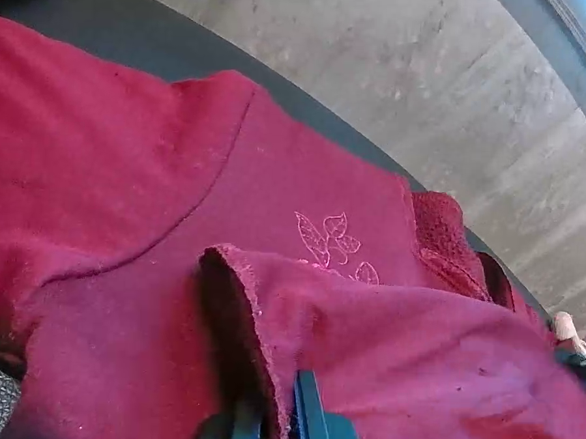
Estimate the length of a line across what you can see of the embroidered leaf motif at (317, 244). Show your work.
Physical size ≈ 2.2 cm
Edge pixels: (297, 220), (330, 259)
Apparent size = √((330 - 297)² + (259 - 220)²) = 51 px
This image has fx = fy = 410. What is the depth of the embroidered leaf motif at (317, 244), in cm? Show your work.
Distance from the camera = focal length × physical size / apparent size = 410 × 2.2 / 51 = 17.7 cm
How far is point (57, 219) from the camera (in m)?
0.119
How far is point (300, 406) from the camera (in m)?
0.102
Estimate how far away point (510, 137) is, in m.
0.533
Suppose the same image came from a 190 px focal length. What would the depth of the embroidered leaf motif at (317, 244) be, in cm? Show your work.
Distance from the camera = focal length × physical size / apparent size = 190 × 2.2 / 51 = 8.2 cm
